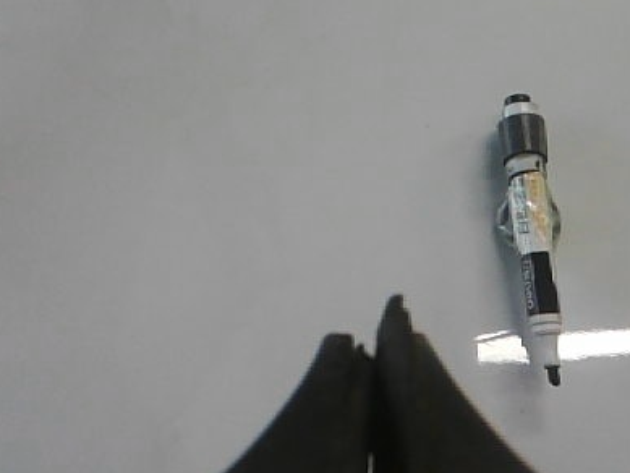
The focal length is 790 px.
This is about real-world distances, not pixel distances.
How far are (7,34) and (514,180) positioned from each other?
0.28 meters

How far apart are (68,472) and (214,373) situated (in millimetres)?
81

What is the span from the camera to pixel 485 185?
1.293 ft

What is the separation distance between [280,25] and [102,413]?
0.22m

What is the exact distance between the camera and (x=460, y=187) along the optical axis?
1.297ft

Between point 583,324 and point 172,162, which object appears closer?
point 583,324

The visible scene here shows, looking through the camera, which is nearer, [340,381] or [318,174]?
[340,381]

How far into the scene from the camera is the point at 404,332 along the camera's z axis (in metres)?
0.12

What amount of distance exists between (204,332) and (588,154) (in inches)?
8.29

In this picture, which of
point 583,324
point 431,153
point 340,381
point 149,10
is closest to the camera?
point 340,381

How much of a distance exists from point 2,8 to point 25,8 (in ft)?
0.04

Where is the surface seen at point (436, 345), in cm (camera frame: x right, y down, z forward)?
(5.8, 5.3, 38.1)

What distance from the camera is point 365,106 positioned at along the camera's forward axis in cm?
41.1

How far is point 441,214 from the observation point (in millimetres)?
394

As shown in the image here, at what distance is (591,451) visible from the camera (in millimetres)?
360

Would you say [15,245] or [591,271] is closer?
[591,271]

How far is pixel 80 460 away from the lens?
0.39m

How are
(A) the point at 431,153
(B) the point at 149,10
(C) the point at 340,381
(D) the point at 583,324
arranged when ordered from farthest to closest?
1. (B) the point at 149,10
2. (A) the point at 431,153
3. (D) the point at 583,324
4. (C) the point at 340,381

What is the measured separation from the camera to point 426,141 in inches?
15.87

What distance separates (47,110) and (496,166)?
0.782 ft

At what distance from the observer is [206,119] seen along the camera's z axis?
1.384ft

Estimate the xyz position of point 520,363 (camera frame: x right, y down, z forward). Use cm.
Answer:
(9.8, 6.0, 37.3)

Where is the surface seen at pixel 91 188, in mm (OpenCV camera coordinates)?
(-115, -25, 422)
